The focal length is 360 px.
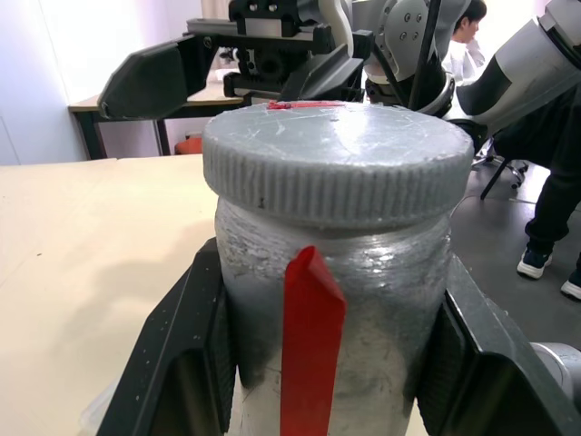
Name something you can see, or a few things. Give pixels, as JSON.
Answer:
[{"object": "person", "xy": [467, 22]}, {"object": "jar", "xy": [331, 301]}]

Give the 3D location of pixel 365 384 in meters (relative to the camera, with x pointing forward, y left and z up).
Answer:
(0.065, -0.014, -0.030)

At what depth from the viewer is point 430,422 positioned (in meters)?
0.070

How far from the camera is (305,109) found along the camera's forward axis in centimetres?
8.0

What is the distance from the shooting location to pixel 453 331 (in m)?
0.061

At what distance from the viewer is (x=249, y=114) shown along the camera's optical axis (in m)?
0.074

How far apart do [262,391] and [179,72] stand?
13.9cm

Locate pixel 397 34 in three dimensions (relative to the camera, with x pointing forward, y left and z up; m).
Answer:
(0.248, -0.075, 0.129)

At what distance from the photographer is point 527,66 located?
0.286 metres

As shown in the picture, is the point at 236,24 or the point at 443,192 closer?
the point at 443,192

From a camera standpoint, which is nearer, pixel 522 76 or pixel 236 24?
pixel 236 24

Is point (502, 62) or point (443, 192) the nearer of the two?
point (443, 192)

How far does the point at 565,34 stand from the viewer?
0.266 meters

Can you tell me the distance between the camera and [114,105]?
134 millimetres

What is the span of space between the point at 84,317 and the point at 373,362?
342 mm

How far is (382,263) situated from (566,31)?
0.319 m

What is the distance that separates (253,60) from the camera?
167 mm

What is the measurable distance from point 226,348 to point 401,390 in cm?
3.5
